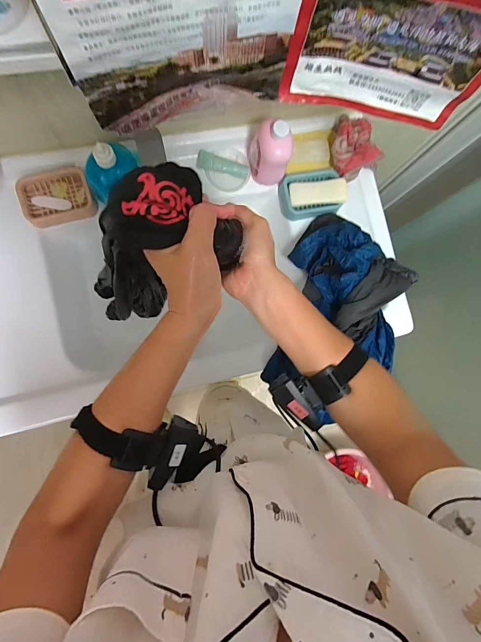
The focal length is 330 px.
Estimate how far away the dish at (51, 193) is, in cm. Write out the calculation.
Opposite edges: (20, 207), (89, 189)
Physical span: about 13.3 cm
Span in the image = sqrt((89 - 20)^2 + (207 - 189)^2) = 71 px
Distance from the camera = focal length * physical span / span in the image = 330 * 13.3 / 71 = 61.8 cm
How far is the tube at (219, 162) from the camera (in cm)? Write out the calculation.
Opposite edges: (197, 158), (249, 176)
Physical span: about 11.3 cm
Span in the image = sqrt((249 - 197)^2 + (176 - 158)^2) = 55 px
Distance from the camera = focal length * physical span / span in the image = 330 * 11.3 / 55 = 67.8 cm
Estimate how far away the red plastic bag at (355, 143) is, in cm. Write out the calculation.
Opposite edges: (347, 114), (347, 180)
Physical span: about 13.5 cm
Span in the image = 180 - 114 = 66 px
Distance from the camera = focal length * physical span / span in the image = 330 * 13.5 / 66 = 67.5 cm
